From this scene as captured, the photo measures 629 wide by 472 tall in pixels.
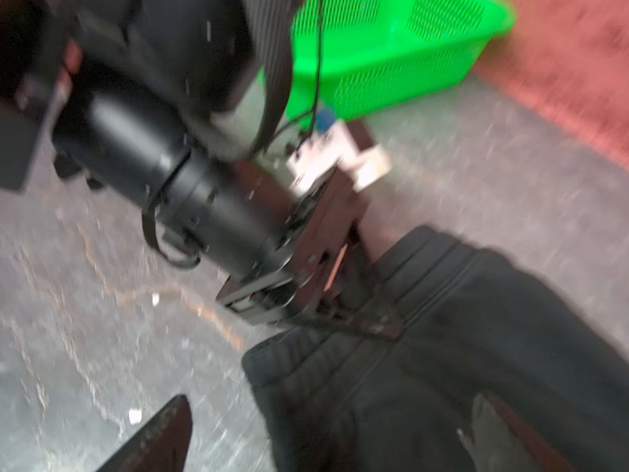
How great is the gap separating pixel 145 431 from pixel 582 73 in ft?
1.991

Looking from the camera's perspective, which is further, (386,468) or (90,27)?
(386,468)

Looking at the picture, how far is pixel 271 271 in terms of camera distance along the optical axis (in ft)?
0.470

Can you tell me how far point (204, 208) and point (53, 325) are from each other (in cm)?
19.7

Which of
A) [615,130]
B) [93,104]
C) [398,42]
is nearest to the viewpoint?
[93,104]

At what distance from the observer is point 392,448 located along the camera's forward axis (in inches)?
8.33

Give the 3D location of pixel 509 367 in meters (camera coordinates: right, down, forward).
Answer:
(0.149, 0.094, 0.244)

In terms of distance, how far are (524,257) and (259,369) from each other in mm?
271

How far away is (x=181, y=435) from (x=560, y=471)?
0.297 feet

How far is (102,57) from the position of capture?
117mm

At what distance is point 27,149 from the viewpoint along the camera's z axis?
4.35 inches

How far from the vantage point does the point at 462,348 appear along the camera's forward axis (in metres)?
0.249

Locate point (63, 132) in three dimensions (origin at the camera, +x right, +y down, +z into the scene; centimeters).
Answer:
(-9.9, -3.8, 13.2)

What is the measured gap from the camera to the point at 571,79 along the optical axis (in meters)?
0.450

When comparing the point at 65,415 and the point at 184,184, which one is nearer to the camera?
the point at 184,184

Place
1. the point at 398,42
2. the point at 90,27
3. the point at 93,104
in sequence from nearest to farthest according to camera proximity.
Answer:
the point at 90,27 < the point at 93,104 < the point at 398,42

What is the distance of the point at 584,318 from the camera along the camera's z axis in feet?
0.928

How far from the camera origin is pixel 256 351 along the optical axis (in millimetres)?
244

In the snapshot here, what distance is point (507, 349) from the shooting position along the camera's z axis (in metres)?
0.249

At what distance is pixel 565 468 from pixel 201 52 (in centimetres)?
14.8

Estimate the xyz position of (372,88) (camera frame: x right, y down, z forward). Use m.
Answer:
(0.069, -0.165, 0.382)

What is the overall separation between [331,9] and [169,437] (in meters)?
0.600

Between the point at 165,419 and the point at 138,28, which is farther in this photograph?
the point at 138,28
